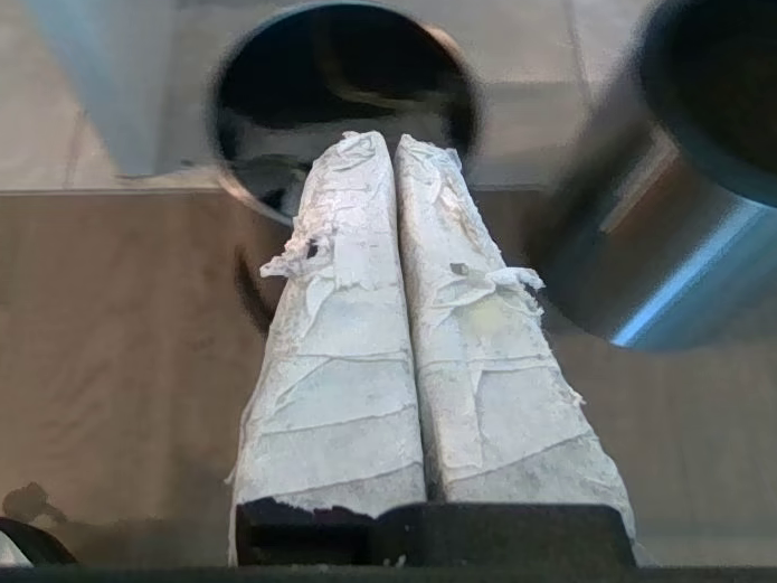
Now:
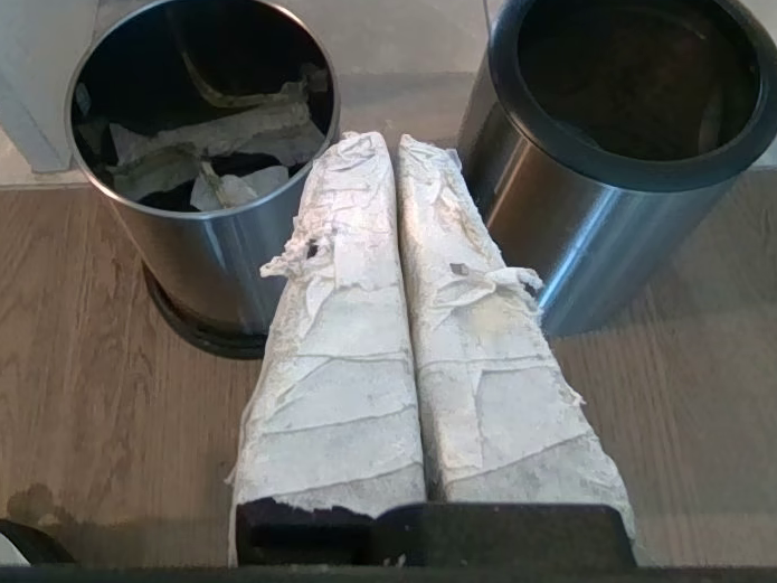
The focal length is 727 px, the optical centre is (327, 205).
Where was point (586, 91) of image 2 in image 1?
[711, 105]
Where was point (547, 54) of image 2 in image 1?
[678, 68]
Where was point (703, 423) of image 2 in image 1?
out of view
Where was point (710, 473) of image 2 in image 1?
out of view
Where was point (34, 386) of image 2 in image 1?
[128, 395]
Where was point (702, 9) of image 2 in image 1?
out of view
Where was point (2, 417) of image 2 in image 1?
[98, 426]
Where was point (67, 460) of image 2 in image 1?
[166, 471]
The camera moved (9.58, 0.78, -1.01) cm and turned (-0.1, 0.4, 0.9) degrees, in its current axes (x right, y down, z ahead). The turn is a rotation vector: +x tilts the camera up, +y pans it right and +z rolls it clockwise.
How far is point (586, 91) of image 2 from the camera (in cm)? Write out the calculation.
In image 1: (711, 105)
Lens distortion: small
Without the rotation = (711, 105) rotated by (0.1, -0.4, -0.9) degrees = (703, 98)
Parallax in x = 703 − 586 = 117 px
Pixels from centre = 703 − 327 = 376 px
Depth = (focal length × move right − pixels from centre × move ahead) ÷ parallax = (727 × 9.58 − 376 × (-1.01)) ÷ 117 = (6964.66 − (-379.76)) ÷ 117 = 7344.42 ÷ 117 = 62.8 cm
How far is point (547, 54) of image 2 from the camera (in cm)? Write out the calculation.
In image 1: (678, 68)
Lens distortion: small
Without the rotation = (678, 68) rotated by (0.1, -0.4, -0.9) degrees = (670, 62)
Parallax in x = 670 − 547 = 123 px
Pixels from centre = 670 − 327 = 343 px
Depth = (focal length × move right − pixels from centre × move ahead) ÷ parallax = (727 × 9.58 − 343 × (-1.01)) ÷ 123 = (6964.66 − (-346.43)) ÷ 123 = 7311.09 ÷ 123 = 59.4 cm
